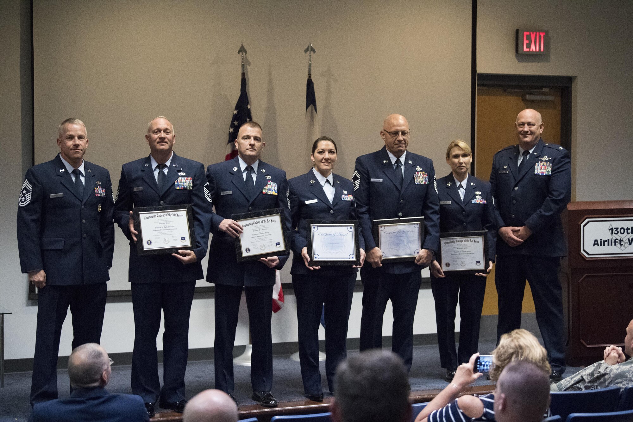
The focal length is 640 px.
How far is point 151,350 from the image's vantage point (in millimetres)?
3996

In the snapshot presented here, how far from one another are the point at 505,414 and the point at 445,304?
285cm

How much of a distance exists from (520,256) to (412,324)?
971 mm

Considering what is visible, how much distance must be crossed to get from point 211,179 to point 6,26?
233cm

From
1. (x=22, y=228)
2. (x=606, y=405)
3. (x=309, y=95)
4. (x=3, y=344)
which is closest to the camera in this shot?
(x=606, y=405)

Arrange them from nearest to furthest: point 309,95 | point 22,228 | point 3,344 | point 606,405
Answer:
point 606,405 < point 22,228 < point 3,344 < point 309,95

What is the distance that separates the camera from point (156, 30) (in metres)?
5.40

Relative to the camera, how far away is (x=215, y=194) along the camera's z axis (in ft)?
13.6

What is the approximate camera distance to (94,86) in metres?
5.26

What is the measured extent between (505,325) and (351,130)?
220 centimetres

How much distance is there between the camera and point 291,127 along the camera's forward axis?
570cm

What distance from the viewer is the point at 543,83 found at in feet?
21.1

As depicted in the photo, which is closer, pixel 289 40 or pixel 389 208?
pixel 389 208

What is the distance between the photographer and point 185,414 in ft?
6.06

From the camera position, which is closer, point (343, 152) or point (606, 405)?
point (606, 405)

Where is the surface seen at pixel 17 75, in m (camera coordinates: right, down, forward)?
(-2.38, -1.08, 5.09)

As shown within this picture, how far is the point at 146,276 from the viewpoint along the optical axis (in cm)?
395

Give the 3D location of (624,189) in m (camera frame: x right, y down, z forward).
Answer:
(3.16, -0.22, 6.54)

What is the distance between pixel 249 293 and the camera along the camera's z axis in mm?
4145

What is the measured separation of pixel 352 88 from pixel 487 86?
4.82 ft

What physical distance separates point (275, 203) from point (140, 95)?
74.7 inches

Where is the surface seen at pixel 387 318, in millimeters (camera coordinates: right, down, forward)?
(664, 1004, 5984)

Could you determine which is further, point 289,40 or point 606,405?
point 289,40
